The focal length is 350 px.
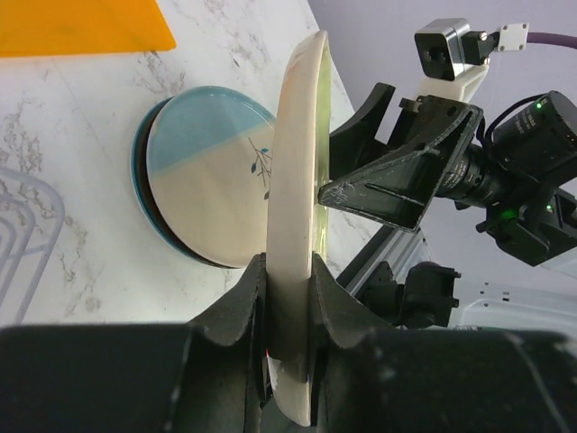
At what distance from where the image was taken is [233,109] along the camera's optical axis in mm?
415

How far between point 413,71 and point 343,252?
0.391m

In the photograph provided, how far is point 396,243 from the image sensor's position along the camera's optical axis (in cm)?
72.1

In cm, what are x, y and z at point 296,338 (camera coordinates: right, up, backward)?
(0.1, -3.8, -11.2)

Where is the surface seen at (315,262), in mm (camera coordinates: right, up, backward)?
(8, -16, -126)

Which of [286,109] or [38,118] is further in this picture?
[38,118]

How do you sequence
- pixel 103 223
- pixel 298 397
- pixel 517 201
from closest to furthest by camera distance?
pixel 298 397 → pixel 517 201 → pixel 103 223

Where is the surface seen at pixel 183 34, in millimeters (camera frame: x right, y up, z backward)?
(-140, 232, -444)

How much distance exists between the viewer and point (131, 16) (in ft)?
1.283

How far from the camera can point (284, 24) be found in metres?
0.611

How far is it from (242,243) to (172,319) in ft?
0.348

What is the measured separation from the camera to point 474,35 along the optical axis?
260 mm

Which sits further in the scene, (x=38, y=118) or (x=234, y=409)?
(x=38, y=118)

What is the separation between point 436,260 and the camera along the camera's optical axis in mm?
845

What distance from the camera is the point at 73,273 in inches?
11.81

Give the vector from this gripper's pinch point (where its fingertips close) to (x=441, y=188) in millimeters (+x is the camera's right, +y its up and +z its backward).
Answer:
(127, 43, -150)

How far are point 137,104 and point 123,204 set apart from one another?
0.114 m

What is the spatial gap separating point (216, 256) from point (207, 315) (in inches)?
11.09

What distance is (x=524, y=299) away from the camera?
0.478 meters

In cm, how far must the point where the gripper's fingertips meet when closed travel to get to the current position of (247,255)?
24.7

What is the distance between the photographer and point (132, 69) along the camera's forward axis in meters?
0.382

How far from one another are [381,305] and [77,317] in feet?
1.376

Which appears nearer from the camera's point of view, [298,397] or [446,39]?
[298,397]

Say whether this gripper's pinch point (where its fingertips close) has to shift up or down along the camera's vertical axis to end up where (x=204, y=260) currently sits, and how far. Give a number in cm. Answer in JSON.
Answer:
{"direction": "down", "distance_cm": 2.5}

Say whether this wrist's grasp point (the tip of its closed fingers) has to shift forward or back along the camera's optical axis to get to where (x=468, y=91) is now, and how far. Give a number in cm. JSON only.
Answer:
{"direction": "forward", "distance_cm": 12.7}

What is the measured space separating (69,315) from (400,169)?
292 mm

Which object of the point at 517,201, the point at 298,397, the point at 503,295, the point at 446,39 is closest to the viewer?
the point at 298,397
